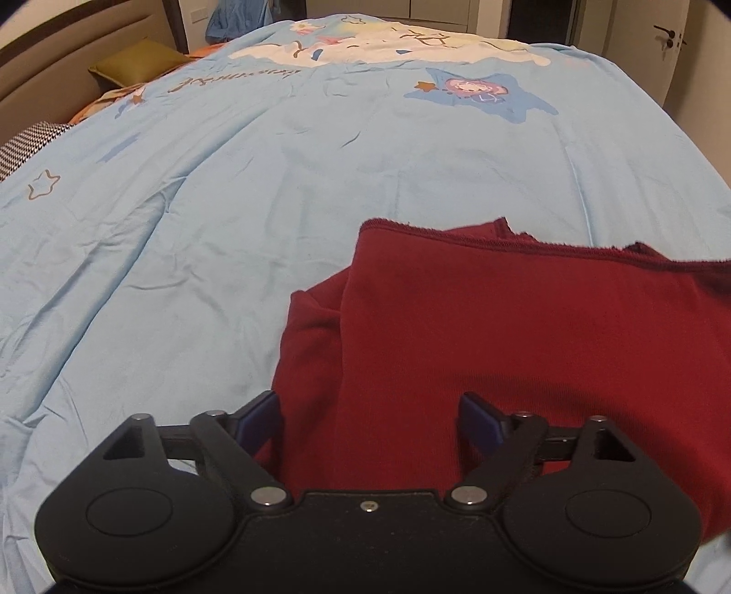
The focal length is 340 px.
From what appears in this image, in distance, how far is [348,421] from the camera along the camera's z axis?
170 mm

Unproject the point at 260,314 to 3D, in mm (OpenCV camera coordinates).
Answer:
(-81, 0, 247)

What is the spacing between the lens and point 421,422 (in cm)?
16.9

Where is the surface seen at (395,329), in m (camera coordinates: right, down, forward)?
(0.016, 0.009, 0.205)

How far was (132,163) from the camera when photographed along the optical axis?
396mm

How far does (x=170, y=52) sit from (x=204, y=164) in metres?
1.506

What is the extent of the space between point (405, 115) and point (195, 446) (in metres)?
0.476

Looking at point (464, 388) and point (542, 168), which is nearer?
point (464, 388)

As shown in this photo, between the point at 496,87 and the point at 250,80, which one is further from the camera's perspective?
the point at 250,80

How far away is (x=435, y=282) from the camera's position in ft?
0.752

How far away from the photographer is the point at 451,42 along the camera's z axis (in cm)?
80.9

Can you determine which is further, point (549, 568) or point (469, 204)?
point (469, 204)

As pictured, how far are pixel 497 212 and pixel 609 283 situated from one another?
122 mm

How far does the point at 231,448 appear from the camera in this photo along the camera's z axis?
0.077 meters

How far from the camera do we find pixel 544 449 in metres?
0.085

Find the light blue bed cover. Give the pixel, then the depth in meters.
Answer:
(229,206), 0.318 meters

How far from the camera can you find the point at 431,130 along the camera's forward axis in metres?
0.393

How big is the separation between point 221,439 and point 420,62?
827mm

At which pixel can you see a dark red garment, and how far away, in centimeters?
(526, 338), 20.0 centimeters
